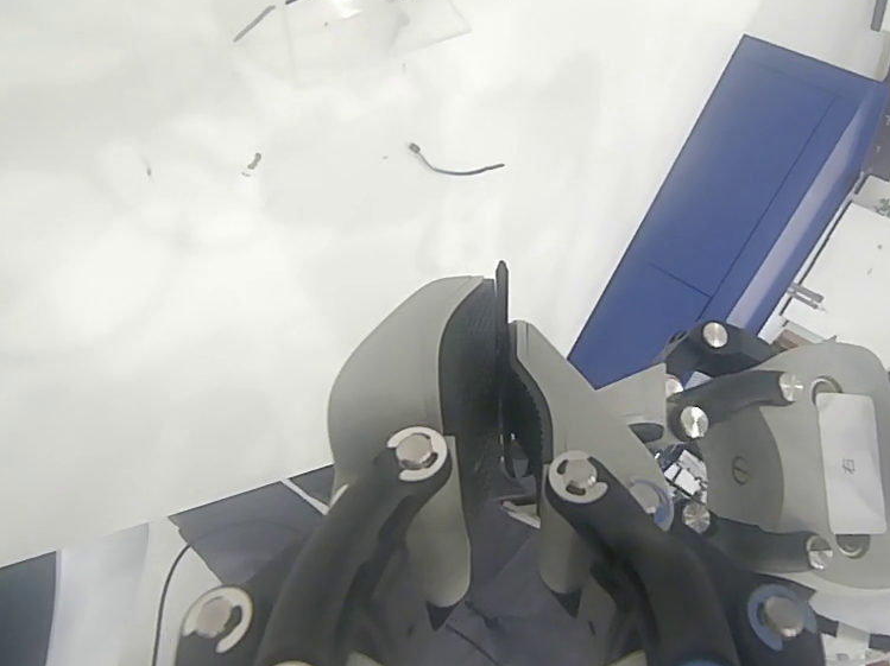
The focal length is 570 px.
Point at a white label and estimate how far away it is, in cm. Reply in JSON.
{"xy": [850, 437], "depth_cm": 16.2}
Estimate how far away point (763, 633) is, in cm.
7.2
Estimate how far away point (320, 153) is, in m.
0.27
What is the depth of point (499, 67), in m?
0.34
